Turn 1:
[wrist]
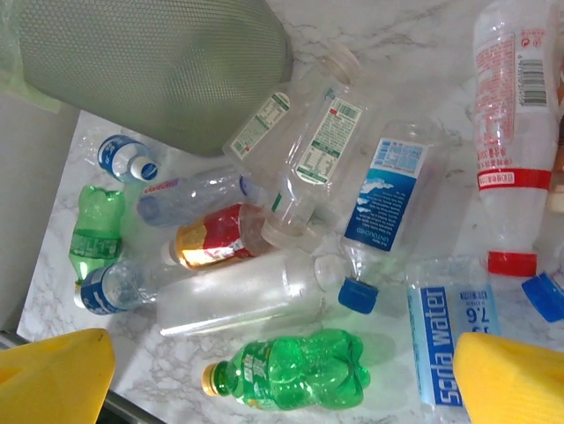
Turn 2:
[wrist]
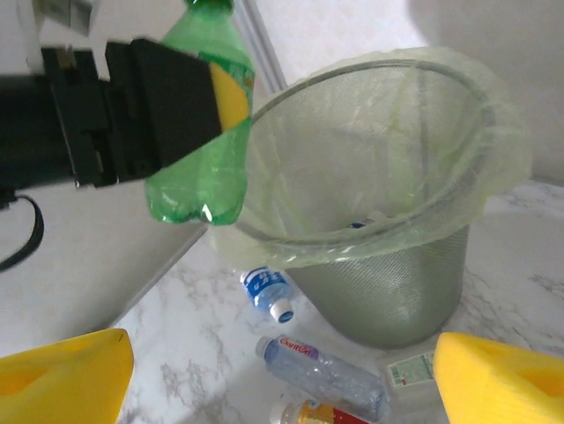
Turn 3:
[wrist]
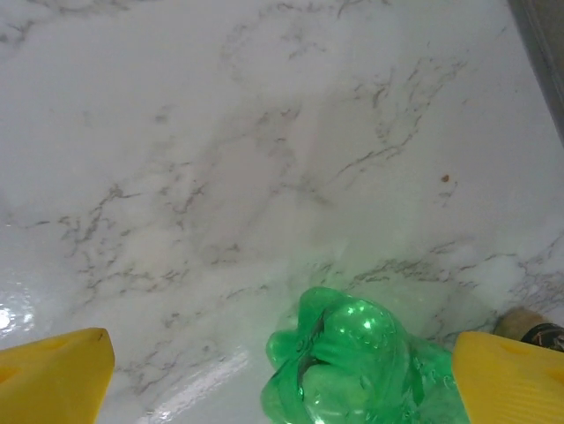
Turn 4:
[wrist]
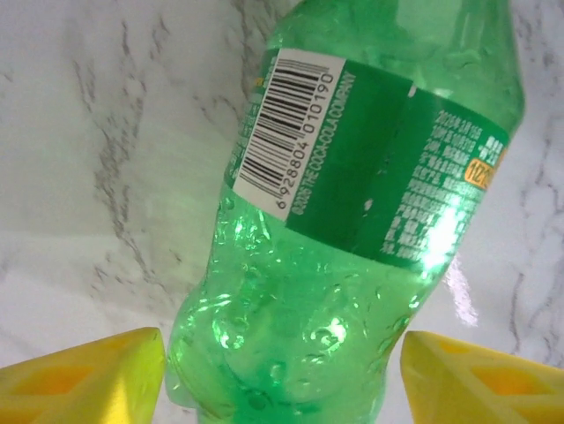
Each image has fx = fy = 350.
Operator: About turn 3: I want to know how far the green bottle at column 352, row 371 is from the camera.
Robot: 123 millimetres
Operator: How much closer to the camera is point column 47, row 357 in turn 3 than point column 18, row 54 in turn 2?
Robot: 413 millimetres
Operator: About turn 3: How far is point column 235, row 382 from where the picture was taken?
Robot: 168 millimetres
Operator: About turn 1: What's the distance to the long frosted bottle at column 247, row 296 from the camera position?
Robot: 323 millimetres
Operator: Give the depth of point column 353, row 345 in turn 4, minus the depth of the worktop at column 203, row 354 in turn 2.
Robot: -483 millimetres
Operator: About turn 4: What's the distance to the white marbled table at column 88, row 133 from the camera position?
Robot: 112 millimetres
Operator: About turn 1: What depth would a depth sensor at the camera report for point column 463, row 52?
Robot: 323 millimetres
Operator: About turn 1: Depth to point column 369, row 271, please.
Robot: 287 millimetres
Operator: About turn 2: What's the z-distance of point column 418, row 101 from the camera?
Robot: 390 millimetres
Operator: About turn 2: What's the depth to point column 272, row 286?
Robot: 529 millimetres
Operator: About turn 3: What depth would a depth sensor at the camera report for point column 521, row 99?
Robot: 175 millimetres
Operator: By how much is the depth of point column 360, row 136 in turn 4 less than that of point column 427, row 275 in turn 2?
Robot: 250 millimetres
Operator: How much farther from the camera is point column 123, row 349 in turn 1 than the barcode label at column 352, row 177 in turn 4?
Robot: 395 millimetres
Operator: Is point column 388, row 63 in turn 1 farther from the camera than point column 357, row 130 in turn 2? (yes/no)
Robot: No
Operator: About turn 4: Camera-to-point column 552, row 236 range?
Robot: 137 millimetres
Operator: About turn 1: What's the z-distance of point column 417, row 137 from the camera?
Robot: 295 millimetres
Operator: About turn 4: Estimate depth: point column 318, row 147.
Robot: 74 millimetres
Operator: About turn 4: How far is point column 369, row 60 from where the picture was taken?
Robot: 70 millimetres
